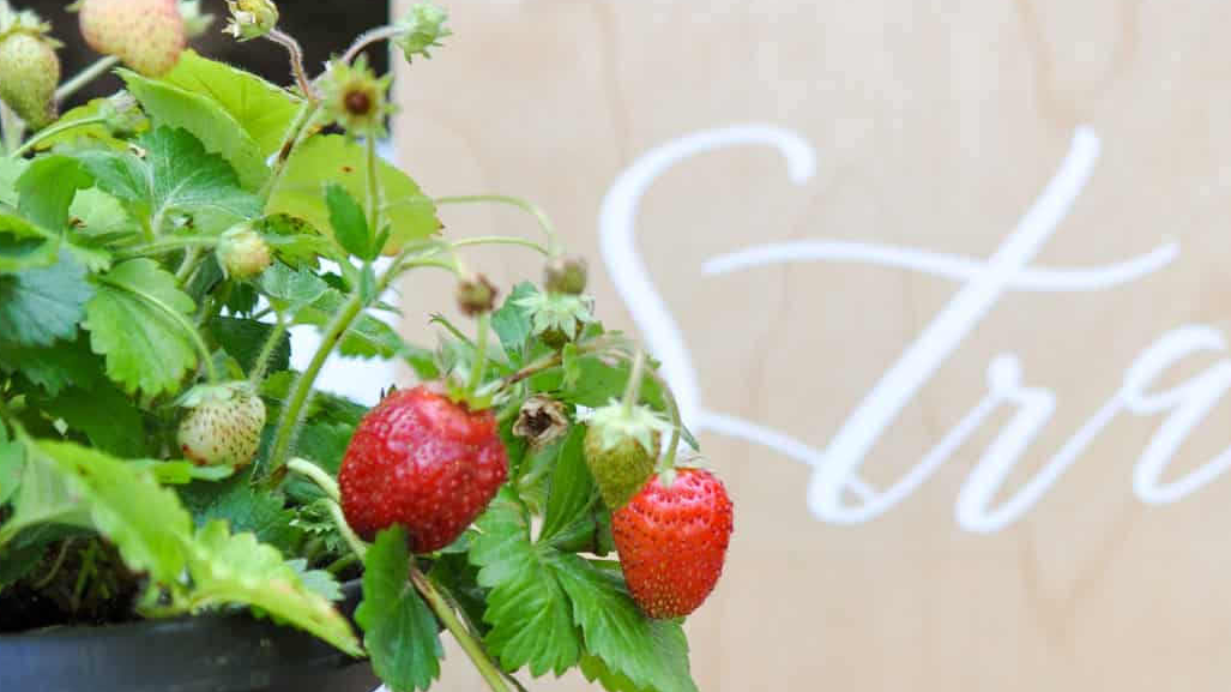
camera range to the serrated leaf near (520, 593):
0.419 meters
